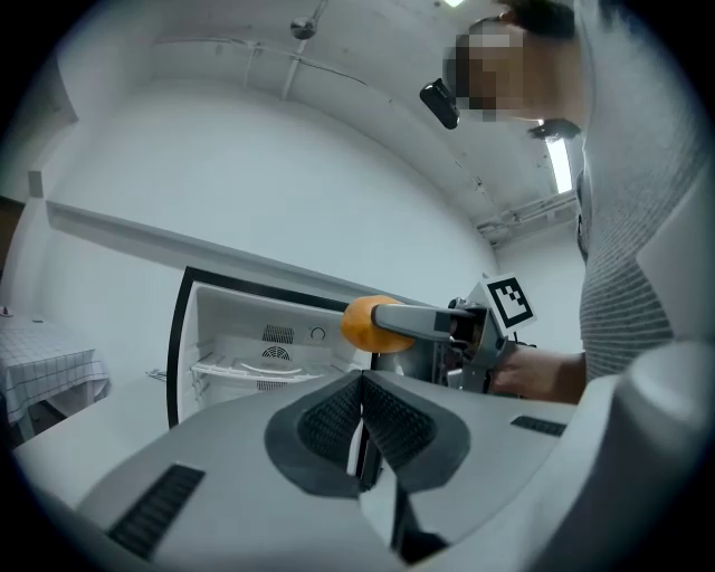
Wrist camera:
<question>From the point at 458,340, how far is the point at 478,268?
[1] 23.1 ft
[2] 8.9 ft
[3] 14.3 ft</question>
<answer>[2]</answer>
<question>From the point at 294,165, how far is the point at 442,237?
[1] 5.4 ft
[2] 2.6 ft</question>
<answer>[1]</answer>
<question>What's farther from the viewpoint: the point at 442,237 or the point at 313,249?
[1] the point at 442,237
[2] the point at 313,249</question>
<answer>[1]</answer>
